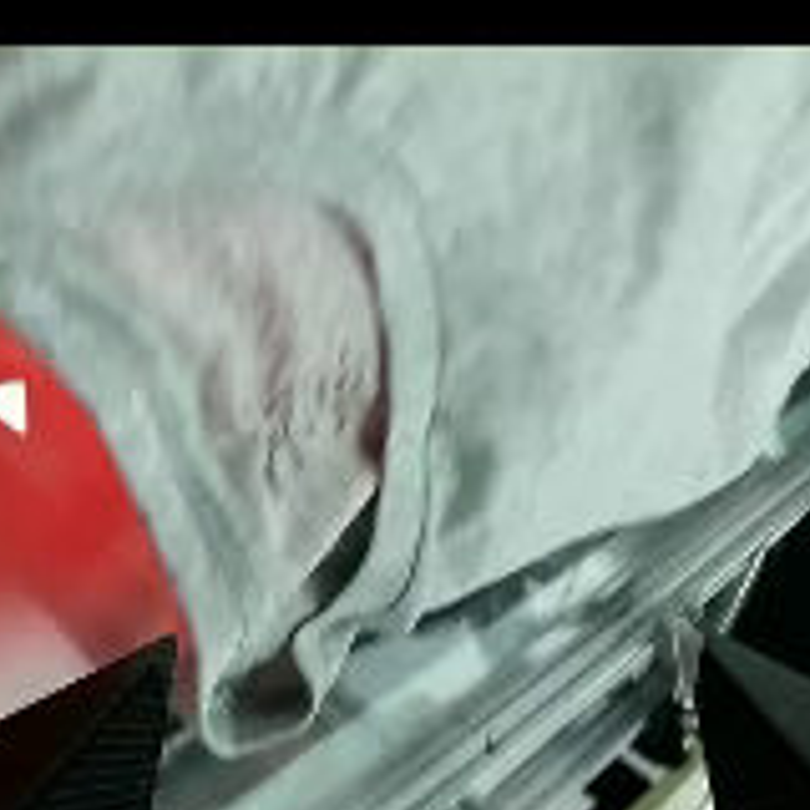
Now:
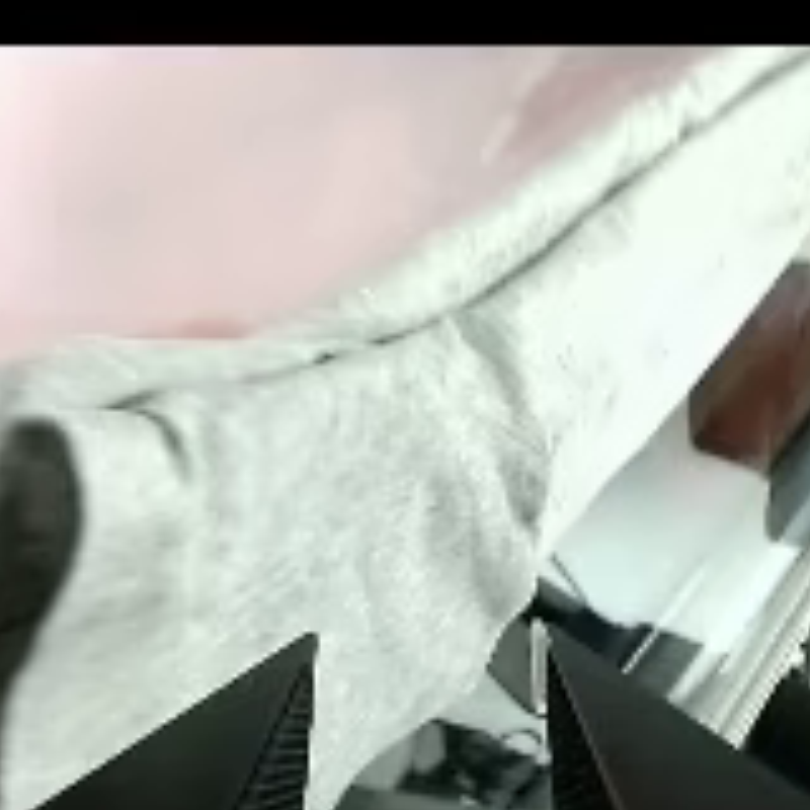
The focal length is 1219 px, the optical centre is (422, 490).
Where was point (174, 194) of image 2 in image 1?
out of view
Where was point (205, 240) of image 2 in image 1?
out of view
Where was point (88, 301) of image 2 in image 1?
out of view
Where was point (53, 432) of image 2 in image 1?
out of view
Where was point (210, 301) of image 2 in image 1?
out of view
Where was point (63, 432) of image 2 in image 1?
out of view
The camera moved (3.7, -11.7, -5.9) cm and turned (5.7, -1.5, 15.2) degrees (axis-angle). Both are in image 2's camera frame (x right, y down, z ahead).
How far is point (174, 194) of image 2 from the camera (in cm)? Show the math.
Match in image 1: out of view, so can't triangulate
Depth by eye ≈ 22.7 cm
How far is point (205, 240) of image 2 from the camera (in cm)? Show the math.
Match in image 1: out of view, so can't triangulate
Depth by eye ≈ 23.7 cm
